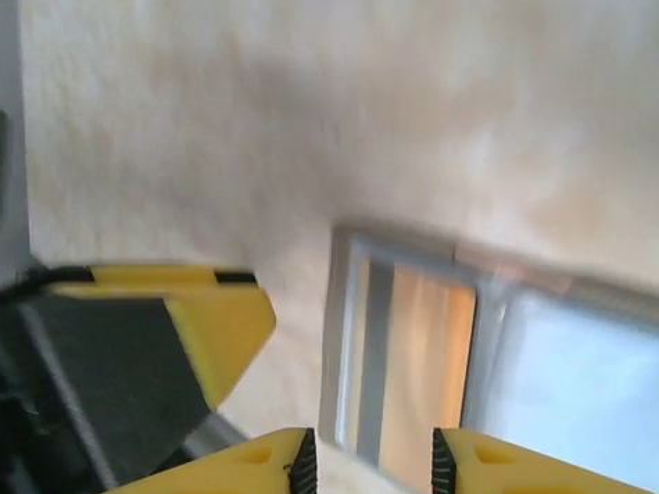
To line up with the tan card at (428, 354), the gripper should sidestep right.
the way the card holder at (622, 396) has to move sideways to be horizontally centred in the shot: left.
